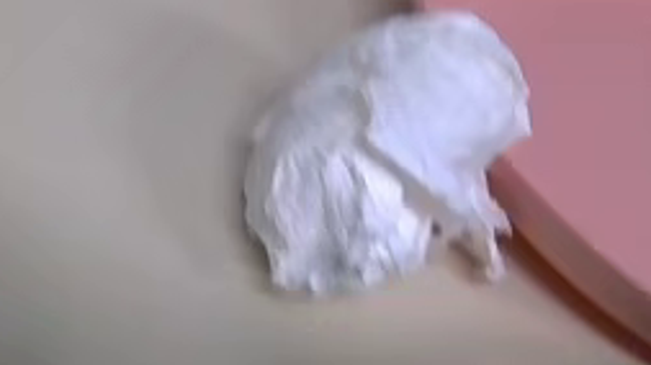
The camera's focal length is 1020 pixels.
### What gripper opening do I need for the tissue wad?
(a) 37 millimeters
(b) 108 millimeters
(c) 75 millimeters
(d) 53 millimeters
d

